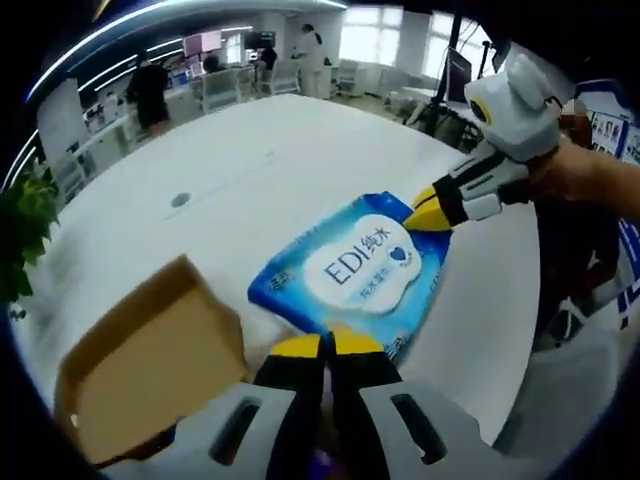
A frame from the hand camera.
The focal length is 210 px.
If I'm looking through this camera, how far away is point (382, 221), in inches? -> approximately 7.7 in
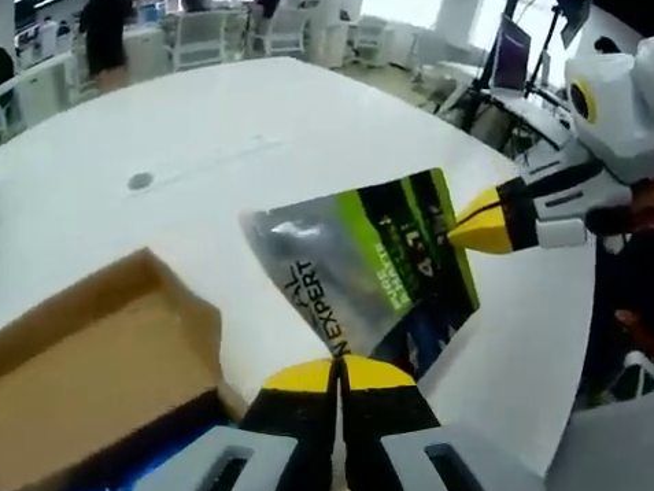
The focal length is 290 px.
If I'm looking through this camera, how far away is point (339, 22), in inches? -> approximately 113.8 in
